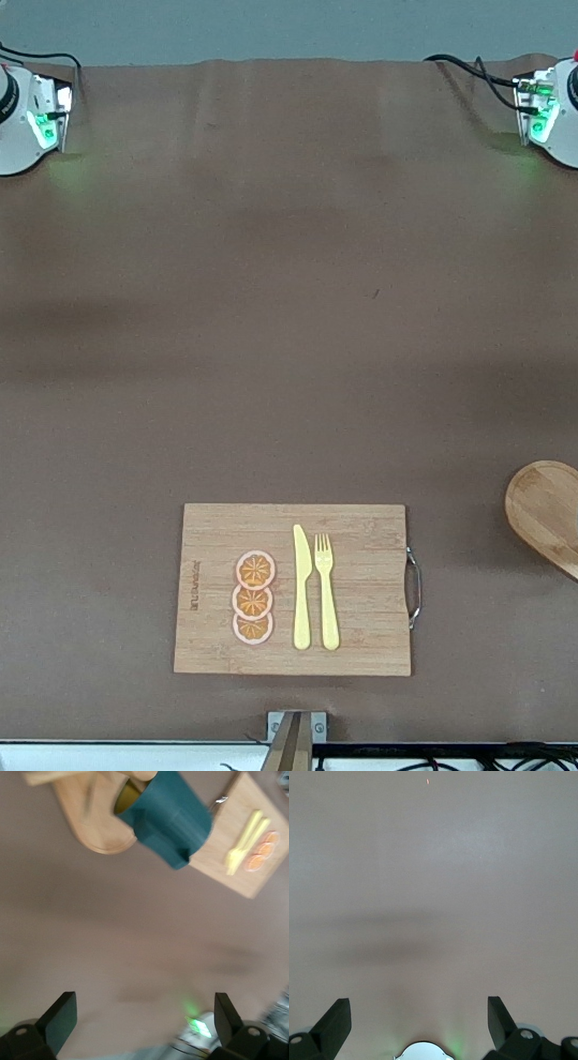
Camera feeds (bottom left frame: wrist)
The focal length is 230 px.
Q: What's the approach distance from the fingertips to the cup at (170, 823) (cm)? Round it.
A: 9 cm
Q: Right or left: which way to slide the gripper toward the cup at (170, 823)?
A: right
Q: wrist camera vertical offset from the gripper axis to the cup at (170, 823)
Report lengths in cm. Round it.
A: up 15 cm
